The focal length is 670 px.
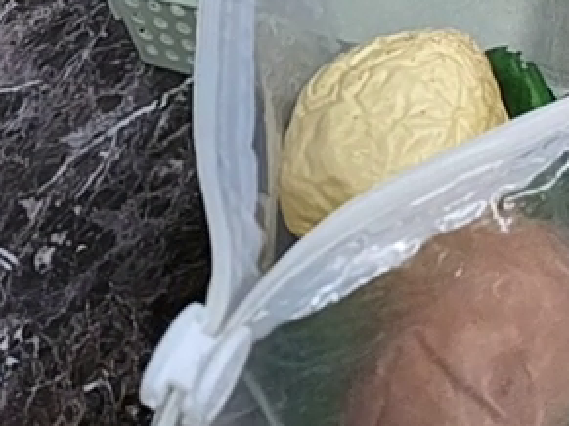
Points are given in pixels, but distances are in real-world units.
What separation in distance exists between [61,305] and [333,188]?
9.03 inches

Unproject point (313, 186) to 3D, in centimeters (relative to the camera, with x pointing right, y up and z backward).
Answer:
(0.8, 0.7, -17.8)

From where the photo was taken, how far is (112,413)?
0.326 metres

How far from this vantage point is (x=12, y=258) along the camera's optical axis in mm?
366

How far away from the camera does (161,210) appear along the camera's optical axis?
377 millimetres

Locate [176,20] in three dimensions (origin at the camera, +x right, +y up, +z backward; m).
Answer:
(-0.060, 0.109, -0.365)

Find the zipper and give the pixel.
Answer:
(462, 194)

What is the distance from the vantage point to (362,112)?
0.176 meters

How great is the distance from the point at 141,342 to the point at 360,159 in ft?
0.686

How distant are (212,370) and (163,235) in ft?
0.957

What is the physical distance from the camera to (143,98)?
1.354 ft

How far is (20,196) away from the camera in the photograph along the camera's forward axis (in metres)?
0.385

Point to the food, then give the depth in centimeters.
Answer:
[393, 116], 17.5 centimeters

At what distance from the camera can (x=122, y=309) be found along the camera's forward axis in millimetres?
351

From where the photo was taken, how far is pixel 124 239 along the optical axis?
370 mm
